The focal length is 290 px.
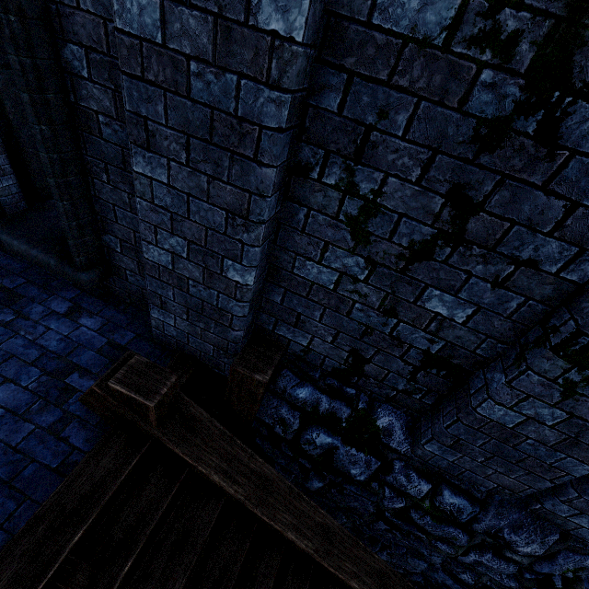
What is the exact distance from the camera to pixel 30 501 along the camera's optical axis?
6.93 feet

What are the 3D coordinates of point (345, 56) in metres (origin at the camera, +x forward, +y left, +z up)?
(1.50, -0.26, 1.21)

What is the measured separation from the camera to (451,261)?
191 centimetres

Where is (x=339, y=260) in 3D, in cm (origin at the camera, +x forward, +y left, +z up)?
(220, -33, 25)

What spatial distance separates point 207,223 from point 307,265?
0.81 m

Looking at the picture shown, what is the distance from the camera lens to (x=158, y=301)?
2811 millimetres

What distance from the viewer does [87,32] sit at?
1.88 meters

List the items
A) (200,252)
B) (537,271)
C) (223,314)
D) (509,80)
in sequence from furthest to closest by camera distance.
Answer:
(223,314), (200,252), (537,271), (509,80)

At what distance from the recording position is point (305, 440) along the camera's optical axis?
9.75ft

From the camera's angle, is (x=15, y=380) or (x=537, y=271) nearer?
(x=537, y=271)

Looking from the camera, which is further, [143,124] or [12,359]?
[12,359]

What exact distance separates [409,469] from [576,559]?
161 cm

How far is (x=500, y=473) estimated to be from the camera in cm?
252

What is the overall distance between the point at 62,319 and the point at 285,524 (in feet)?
10.1

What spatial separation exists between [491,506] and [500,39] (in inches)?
138

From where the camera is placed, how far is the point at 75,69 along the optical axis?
2049 mm

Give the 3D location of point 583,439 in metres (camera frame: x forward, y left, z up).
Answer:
(2.00, -1.97, -0.99)

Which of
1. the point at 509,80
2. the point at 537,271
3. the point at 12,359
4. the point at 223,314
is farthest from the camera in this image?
the point at 12,359

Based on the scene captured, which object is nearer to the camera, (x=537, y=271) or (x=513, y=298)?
(x=537, y=271)

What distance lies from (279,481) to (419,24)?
11.1 feet

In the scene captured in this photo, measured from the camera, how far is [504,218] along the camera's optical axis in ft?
5.47

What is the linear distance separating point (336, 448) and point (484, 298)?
1968 mm

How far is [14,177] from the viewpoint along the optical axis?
3.15 m
